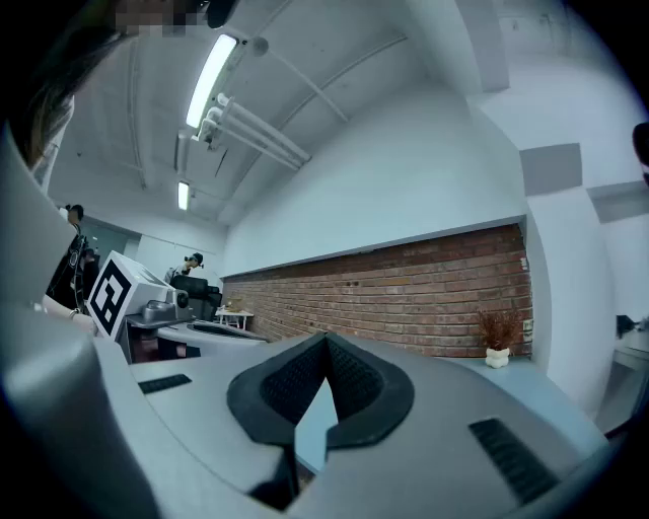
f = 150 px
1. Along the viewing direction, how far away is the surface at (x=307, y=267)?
The depth is 154.9 centimeters.
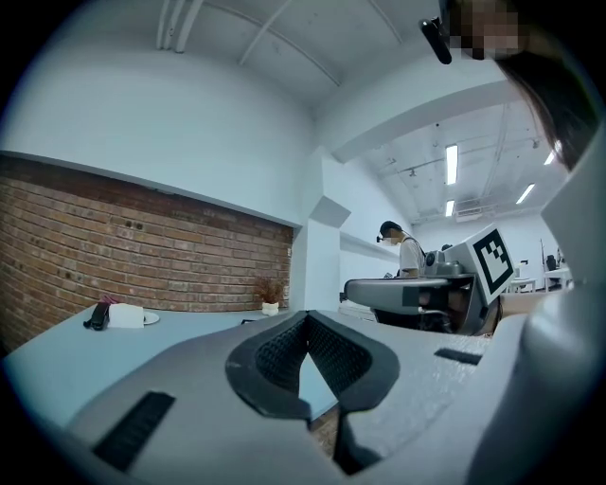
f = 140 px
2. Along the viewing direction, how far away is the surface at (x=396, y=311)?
The depth is 11.5 centimeters.
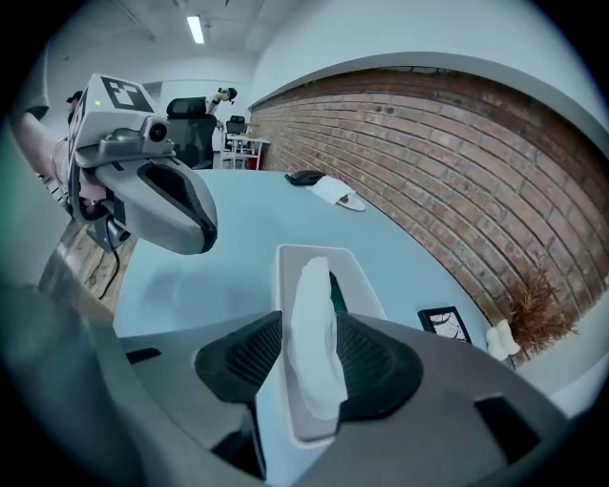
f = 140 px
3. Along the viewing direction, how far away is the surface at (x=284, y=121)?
The depth is 135.1 centimeters.
